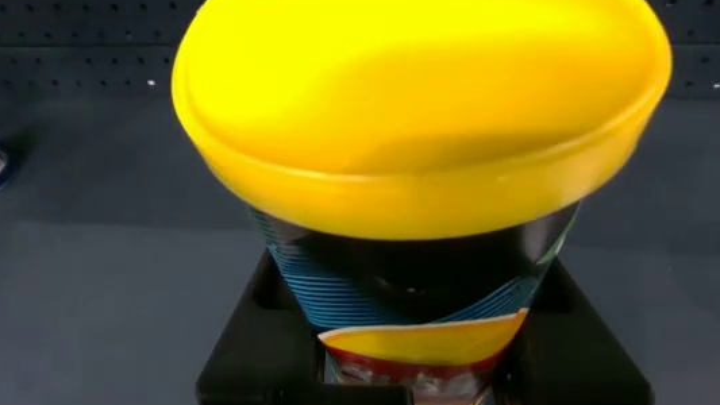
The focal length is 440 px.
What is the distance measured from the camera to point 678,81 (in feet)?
1.171

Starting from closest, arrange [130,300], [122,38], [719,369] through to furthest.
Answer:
[719,369] → [130,300] → [122,38]

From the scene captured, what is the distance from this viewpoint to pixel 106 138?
1.252ft

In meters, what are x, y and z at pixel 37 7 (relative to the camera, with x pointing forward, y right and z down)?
(0.358, -0.261, -0.158)

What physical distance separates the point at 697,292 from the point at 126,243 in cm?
36.4

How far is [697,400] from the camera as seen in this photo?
0.734ft

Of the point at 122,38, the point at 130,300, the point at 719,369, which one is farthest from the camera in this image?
the point at 122,38

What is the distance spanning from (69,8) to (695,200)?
1.634 ft

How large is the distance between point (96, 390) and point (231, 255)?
10.2cm

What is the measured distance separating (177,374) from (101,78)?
30.0 cm

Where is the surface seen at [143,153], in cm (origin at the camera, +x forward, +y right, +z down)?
(36.6, -17.7, -4.0)

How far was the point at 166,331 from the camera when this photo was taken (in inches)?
10.24

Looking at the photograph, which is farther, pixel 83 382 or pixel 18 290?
pixel 18 290

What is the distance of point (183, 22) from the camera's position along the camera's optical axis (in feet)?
1.184

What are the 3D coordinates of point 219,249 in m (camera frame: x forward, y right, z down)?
(0.298, -0.093, 0.031)

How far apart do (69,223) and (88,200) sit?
0.022 meters

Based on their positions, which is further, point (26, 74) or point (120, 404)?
point (26, 74)

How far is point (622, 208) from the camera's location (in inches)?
12.08

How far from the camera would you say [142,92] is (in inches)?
16.29

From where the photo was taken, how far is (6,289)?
28.6cm

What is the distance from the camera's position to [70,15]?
36.2cm

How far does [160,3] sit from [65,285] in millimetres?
223

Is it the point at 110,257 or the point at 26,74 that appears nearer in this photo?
the point at 110,257
